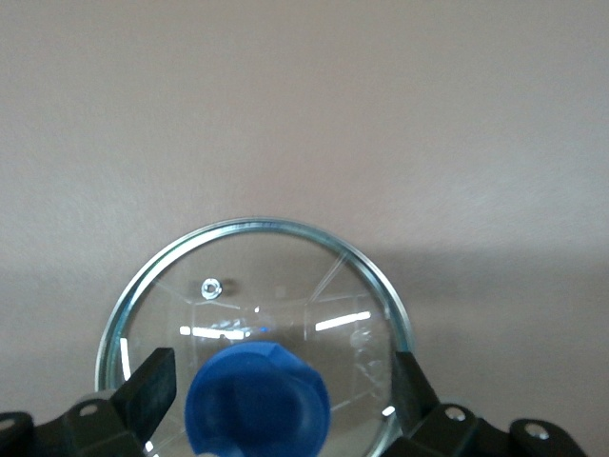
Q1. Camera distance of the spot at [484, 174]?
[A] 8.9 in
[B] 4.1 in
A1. [A] 8.9 in

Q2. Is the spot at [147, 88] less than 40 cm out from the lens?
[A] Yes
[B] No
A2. [A] Yes

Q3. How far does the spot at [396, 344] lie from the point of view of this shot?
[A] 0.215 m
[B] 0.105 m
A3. [A] 0.215 m

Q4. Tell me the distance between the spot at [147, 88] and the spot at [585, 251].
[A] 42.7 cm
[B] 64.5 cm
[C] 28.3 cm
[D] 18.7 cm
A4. [C] 28.3 cm

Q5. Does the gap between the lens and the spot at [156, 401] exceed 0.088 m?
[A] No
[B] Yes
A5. [B] Yes

